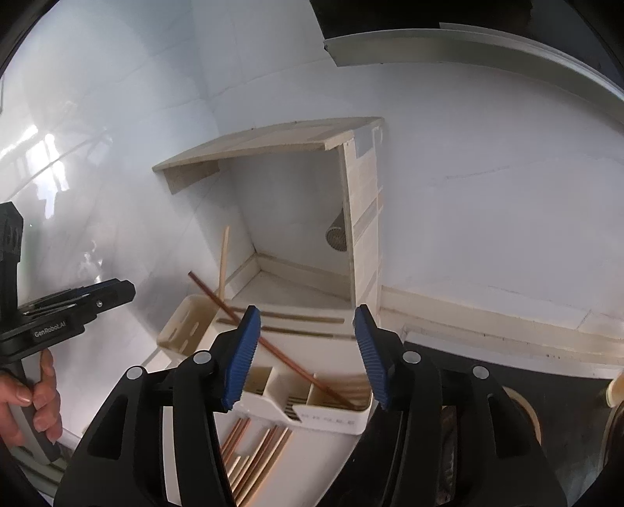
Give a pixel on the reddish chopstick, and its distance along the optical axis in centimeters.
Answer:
(272, 346), 20.5 centimeters

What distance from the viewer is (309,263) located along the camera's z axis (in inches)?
18.05

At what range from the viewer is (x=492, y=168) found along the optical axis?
0.629ft

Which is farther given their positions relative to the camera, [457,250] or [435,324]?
[435,324]

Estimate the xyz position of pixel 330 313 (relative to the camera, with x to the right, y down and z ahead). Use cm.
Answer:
(1.9, 5.2, 20.7)

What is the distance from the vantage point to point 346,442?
233 mm

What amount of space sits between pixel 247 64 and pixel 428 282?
43.6 centimetres

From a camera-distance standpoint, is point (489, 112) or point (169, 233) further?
point (169, 233)

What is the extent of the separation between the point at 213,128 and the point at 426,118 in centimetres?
34.8

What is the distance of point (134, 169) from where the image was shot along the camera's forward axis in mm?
261

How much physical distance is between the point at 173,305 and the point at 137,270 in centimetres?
10.1

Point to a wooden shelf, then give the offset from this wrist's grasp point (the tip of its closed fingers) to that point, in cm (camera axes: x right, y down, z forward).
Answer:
[269,142], offset (-3.4, -13.0, 4.7)

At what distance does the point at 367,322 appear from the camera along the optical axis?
0.10 m

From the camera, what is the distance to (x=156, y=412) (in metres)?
0.05

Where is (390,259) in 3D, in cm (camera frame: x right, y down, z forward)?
(12.5, 0.5, 34.9)

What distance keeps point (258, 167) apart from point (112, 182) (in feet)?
0.79

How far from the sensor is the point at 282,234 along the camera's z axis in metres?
0.45

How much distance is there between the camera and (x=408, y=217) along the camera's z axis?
0.29 metres

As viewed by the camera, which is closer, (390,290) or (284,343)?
(284,343)
